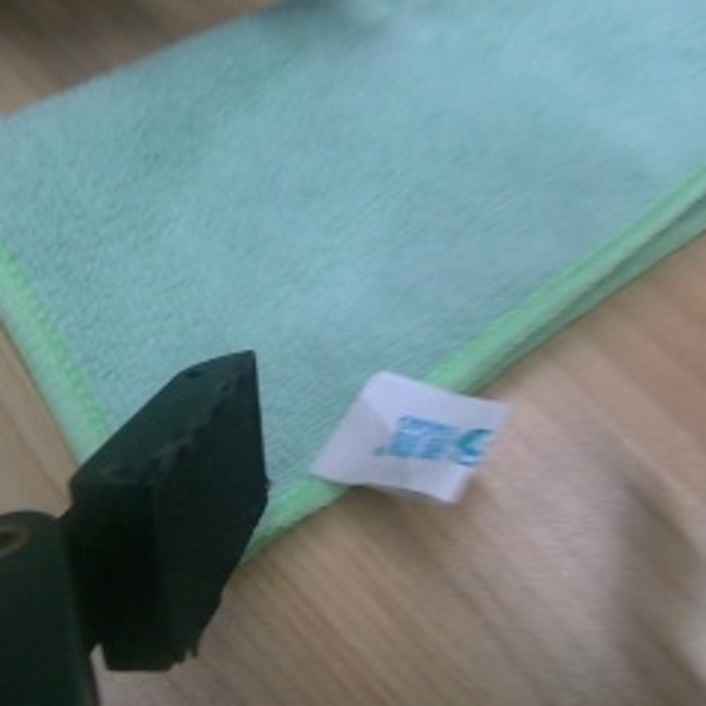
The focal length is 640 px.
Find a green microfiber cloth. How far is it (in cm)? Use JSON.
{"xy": [351, 192], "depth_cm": 15.7}
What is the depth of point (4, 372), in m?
0.138
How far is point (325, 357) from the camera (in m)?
0.137
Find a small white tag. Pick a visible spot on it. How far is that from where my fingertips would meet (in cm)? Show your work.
Where the fingertips would meet: at (484, 401), depth ≈ 11.2 cm
Small white tag: at (407, 448), depth ≈ 11.4 cm
Forward = object depth - fingertip depth = 11.4 - 11.2 = 0.2 cm
Right of the fingertips ≈ -1.4 cm
Down from the fingertips ≈ 0.8 cm
Straight-line distance = √(forward² + right² + down²) = √(0.2² + (-1.4)² + 0.8²) = 1.6 cm
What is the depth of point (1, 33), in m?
0.195
